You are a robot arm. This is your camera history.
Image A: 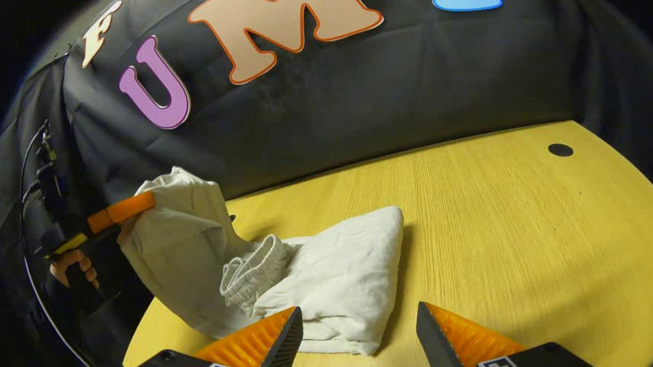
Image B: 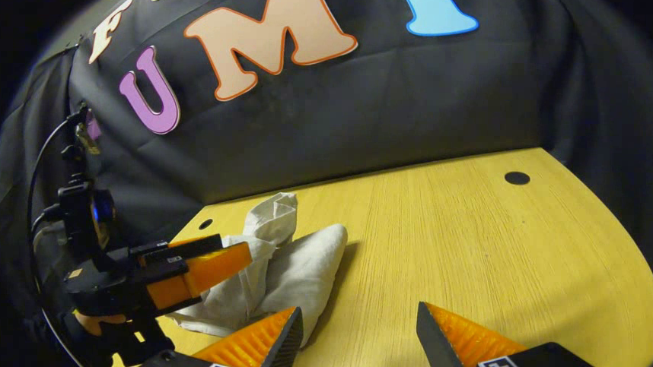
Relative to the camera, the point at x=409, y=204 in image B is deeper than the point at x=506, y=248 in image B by 183 mm.
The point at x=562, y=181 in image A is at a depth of 260 mm.
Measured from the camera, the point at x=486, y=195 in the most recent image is 377 mm away.
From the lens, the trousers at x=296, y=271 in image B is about 296 mm away.
